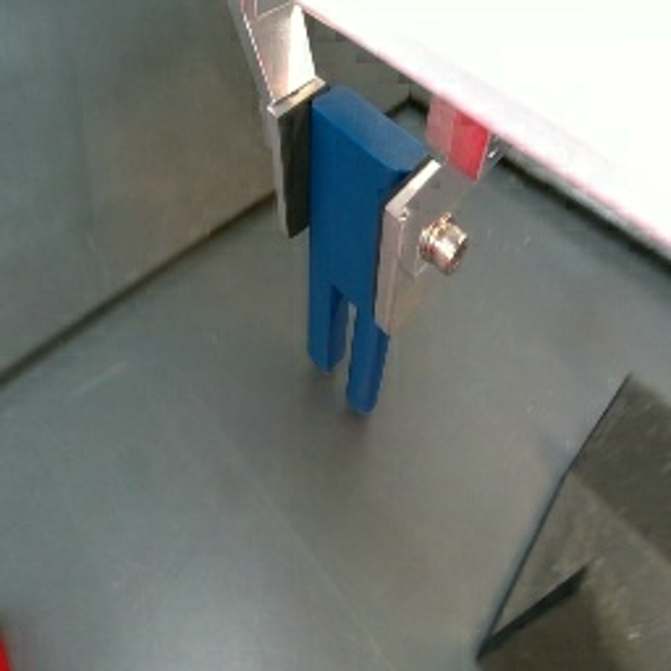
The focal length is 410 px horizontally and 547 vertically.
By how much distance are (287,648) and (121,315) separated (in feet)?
0.503

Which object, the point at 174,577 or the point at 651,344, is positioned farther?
the point at 651,344

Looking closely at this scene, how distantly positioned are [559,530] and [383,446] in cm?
7.7

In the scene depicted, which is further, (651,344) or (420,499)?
(651,344)

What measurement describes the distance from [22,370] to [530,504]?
0.245 m

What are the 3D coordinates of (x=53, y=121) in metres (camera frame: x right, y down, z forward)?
(-0.135, -0.079, 0.200)

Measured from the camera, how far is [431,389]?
20.8cm

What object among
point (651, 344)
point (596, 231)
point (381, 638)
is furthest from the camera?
point (596, 231)

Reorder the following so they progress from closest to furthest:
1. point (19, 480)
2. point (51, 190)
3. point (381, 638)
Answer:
1. point (381, 638)
2. point (19, 480)
3. point (51, 190)

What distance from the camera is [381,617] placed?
0.156 m

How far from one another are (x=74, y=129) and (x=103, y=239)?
4.3 centimetres

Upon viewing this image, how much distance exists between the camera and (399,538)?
0.560 feet

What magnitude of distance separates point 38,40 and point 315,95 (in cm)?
16.2

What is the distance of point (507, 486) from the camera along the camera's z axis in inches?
7.25

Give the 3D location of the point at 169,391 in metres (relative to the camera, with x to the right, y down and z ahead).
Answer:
(-0.078, 0.021, 0.200)

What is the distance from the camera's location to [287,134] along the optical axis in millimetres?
126

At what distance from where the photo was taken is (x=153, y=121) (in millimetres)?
225

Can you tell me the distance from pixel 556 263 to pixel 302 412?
7.11 inches

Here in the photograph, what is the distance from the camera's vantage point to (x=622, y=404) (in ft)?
0.563

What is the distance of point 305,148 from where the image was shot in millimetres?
132

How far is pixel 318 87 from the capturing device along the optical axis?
12.7cm

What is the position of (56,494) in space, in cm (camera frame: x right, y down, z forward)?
(-11.6, 5.1, 17.3)

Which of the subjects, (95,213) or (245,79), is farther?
(245,79)
